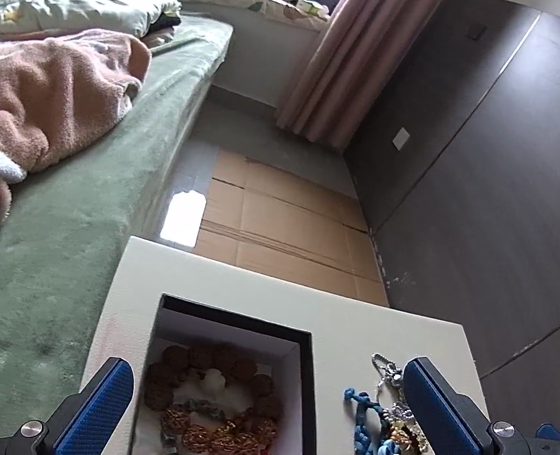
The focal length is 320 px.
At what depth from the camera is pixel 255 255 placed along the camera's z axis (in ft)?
3.147

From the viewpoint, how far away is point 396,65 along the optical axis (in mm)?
1399

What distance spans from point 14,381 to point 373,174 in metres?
1.476

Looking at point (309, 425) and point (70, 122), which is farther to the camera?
point (70, 122)

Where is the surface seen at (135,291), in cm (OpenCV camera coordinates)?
(-11.4, 4.8, 23.3)

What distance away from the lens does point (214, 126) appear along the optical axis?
1419mm

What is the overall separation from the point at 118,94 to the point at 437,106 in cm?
116.9

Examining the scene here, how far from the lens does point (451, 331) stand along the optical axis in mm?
377

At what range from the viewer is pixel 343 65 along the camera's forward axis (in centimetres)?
136.8

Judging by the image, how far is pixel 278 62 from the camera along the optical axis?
4.861 ft

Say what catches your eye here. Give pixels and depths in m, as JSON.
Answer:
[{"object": "small cream table", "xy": [369, 321], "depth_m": 0.327}, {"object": "green sheet", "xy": [54, 268], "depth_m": 0.212}, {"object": "dark wardrobe", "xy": [526, 163], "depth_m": 0.679}, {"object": "open black box", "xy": [306, 425], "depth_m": 0.166}]

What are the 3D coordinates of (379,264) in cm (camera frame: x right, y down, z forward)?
(38.2, 13.6, 119.3)

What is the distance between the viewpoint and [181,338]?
203 mm

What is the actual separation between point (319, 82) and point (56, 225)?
1401mm

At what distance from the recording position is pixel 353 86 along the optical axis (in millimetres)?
1458

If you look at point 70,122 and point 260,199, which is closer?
point 70,122

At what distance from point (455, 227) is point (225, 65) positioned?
128.4cm

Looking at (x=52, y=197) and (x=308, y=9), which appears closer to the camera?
(x=52, y=197)
